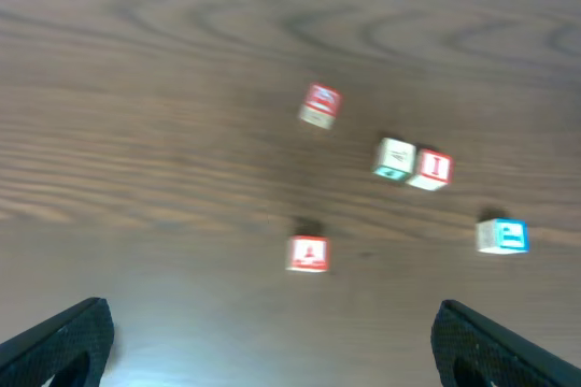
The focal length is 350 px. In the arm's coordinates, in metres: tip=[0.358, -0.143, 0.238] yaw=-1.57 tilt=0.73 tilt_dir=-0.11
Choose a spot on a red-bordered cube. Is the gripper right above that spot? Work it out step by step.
Red-bordered cube: at (433, 173)
Spot straight below the gripper: (242, 296)
Offset right in the image ≈ 0.184 m
Offset up in the image ≈ 0.120 m
Image right, in the arm's axes = (cos(yaw), sin(yaw)) = (cos(-1.57), sin(-1.57)) = (0.001, -1.000)
Image up, in the arm's axes = (-sin(yaw), cos(yaw)) = (1.000, 0.001)
Move = offset right × image right + offset up × image up = 0.184 × (0.001, -1.000) + 0.120 × (1.000, 0.001) = (0.120, -0.184) m
New position = tip + move = (0.358, -0.143) + (0.120, -0.184) = (0.478, -0.327) m
Length of the move = √(0.120² + (-0.184)²) = 0.220 m
Lined up (within 0.02 m)? 0.220 ≥ 0.02, so no
